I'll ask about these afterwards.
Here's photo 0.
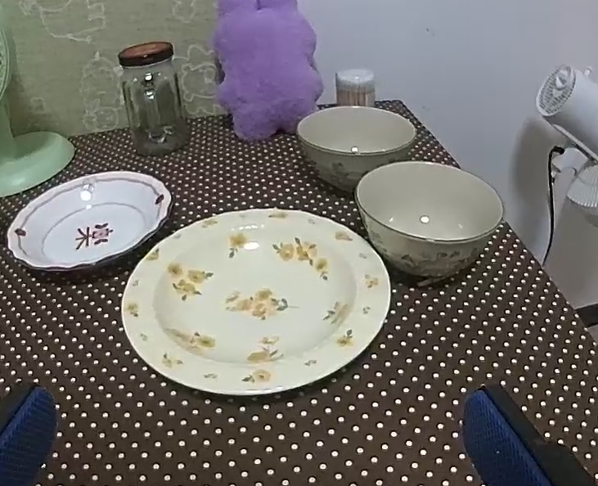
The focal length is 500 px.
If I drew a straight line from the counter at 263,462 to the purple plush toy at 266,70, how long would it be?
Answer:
Approximately 46.8 cm.
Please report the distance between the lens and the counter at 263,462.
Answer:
Approximately 28.7 cm.
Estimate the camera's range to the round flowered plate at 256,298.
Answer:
Approximately 38.7 cm.
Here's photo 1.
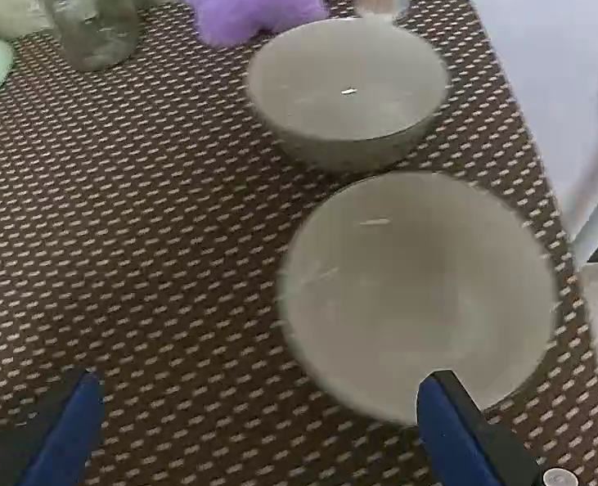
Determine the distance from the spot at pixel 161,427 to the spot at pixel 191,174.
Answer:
Approximately 18.0 cm.
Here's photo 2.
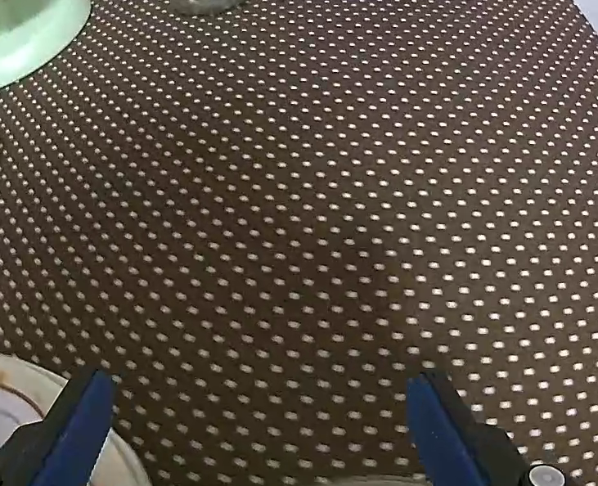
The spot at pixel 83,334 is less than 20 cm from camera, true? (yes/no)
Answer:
No.
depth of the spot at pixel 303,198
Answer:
Approximately 31.2 cm.
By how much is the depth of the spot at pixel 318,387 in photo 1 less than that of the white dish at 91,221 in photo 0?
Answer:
22.4 cm.
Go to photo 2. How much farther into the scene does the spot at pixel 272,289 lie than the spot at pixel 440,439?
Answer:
Approximately 18.8 cm.
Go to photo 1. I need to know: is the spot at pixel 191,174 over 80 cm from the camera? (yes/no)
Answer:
No.
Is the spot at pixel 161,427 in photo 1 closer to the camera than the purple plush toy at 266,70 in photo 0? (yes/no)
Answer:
Yes.
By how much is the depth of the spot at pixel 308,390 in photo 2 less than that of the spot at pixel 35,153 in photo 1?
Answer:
13.6 cm.
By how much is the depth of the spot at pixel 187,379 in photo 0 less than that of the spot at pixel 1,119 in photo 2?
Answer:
7.2 cm.
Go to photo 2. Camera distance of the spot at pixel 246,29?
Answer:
Approximately 40.1 cm.
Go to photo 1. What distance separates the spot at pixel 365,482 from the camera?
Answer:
Approximately 23.3 cm.
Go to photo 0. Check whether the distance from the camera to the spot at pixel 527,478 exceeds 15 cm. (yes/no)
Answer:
No.
